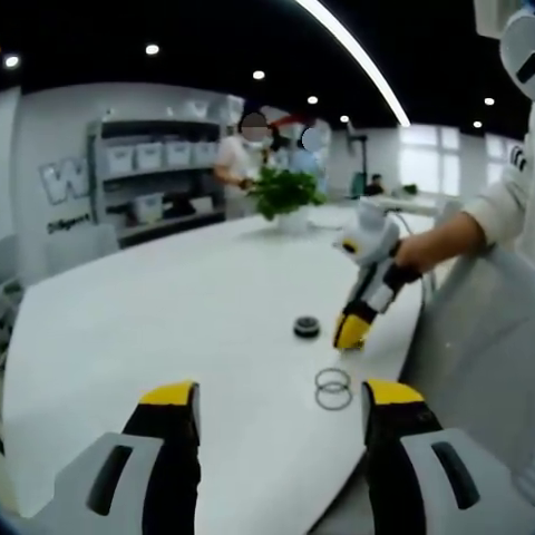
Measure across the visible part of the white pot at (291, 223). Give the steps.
Physical size ~ 13.5 cm
Opposite edges: (279, 228), (307, 218)
Size in pixels = sqrt((307 - 279)**2 + (228 - 218)**2) = 30 px
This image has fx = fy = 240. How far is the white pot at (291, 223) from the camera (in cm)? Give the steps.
Depth = focal length * physical size / size in pixels = 240 * 13.5 / 30 = 108.0 cm
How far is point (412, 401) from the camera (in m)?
0.077
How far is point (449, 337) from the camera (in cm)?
27.6
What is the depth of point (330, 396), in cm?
25.3
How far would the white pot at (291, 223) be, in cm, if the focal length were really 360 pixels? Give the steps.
Depth = focal length * physical size / size in pixels = 360 * 13.5 / 30 = 162.0 cm
